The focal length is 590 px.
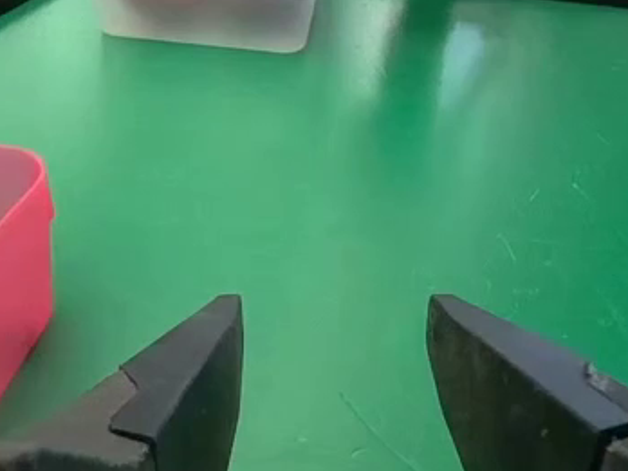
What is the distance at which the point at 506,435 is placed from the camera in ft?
0.262

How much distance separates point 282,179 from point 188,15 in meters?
0.201

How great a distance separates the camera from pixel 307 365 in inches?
9.66

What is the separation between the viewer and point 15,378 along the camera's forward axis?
225mm

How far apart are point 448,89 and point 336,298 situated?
0.824ft

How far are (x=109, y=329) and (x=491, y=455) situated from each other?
7.96 inches

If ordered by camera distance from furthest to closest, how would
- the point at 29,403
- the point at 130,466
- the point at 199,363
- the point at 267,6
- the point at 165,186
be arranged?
the point at 267,6 → the point at 165,186 → the point at 29,403 → the point at 199,363 → the point at 130,466

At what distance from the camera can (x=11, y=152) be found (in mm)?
211

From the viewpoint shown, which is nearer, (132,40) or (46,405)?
(46,405)

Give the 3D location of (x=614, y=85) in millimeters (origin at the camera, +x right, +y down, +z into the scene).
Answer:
(249, -125, 495)

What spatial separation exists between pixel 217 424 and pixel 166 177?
0.906 feet

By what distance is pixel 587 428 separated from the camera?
2.44 inches

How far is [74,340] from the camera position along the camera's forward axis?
245 mm

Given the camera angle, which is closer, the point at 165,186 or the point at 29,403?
the point at 29,403

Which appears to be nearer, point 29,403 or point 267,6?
point 29,403

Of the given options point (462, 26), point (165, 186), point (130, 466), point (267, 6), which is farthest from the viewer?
point (462, 26)

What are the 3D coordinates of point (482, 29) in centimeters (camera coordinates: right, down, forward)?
(16.2, -19.9, 57.1)

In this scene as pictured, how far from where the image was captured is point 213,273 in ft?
0.931

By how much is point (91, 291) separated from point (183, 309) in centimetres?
4.5

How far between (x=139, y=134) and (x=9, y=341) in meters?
0.195

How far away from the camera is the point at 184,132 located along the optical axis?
0.383 meters

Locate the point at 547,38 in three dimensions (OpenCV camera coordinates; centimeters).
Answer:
(22.2, -18.8, 56.5)

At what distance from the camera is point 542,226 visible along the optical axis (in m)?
0.335
